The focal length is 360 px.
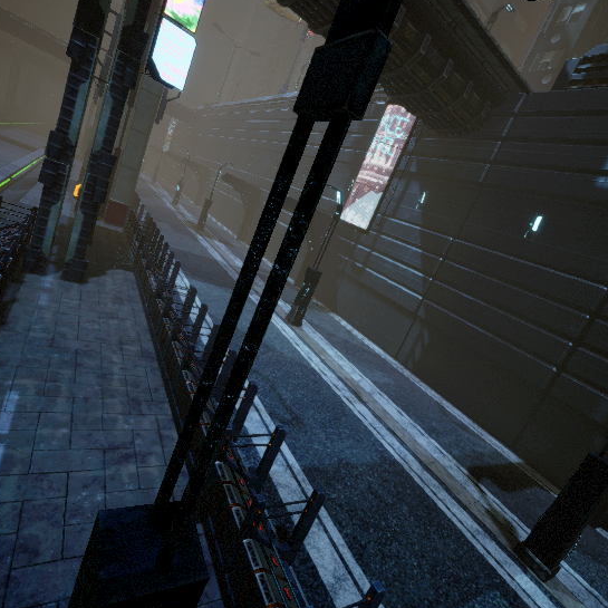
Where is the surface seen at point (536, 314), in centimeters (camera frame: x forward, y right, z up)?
(1158, 781, -35)

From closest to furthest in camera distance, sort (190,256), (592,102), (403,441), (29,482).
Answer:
(29,482), (403,441), (592,102), (190,256)

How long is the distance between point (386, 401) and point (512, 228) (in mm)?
8117

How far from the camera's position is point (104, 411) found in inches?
242

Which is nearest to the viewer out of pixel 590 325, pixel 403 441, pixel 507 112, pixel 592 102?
pixel 403 441

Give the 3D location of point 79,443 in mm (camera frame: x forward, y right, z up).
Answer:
(5335, -3262, -2051)

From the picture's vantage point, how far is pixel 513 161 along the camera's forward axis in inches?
529

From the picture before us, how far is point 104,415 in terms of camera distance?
19.8 feet

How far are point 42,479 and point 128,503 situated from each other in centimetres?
108

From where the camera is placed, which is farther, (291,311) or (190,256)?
(190,256)

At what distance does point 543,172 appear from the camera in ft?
40.7

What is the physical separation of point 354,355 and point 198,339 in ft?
22.0

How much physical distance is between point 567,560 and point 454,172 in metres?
14.1

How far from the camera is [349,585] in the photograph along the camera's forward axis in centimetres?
472

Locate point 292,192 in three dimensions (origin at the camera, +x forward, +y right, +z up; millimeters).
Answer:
(27484, -770, 8408)

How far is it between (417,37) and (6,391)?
14478mm

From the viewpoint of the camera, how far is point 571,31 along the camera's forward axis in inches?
937

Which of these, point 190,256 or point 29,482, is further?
point 190,256

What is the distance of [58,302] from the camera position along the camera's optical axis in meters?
9.07

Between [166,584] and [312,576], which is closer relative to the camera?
[166,584]

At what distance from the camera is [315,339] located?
14437 mm

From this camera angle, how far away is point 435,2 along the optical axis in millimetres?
11732

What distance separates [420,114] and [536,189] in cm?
585
